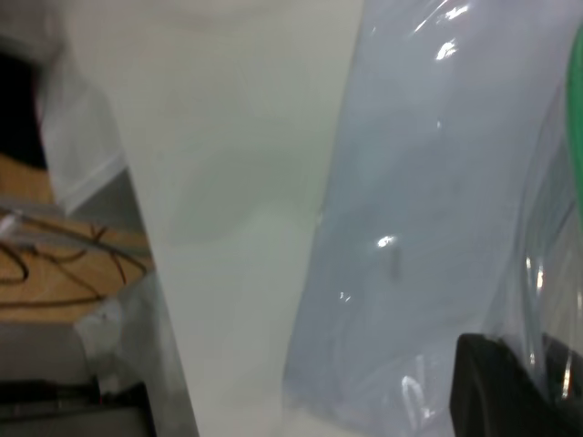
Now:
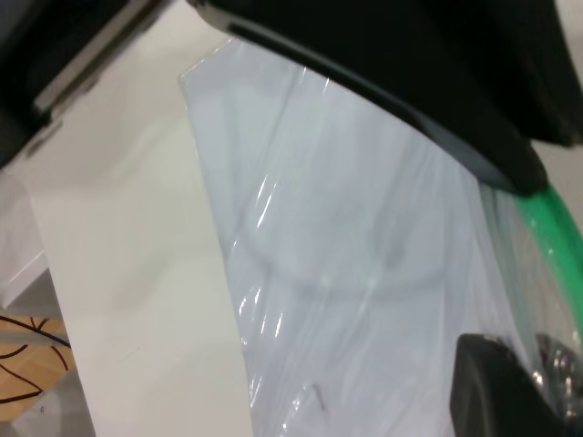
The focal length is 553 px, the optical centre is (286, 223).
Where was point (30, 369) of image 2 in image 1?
[90, 274]
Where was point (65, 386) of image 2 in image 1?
[126, 295]
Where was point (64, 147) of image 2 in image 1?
[145, 48]
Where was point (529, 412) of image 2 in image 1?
on the gripper
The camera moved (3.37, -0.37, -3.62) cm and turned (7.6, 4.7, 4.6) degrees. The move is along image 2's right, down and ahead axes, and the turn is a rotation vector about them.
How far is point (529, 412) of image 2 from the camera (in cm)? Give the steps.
In image 1: it moves with the camera, so can't triangulate
Depth by eye: about 9.6 cm
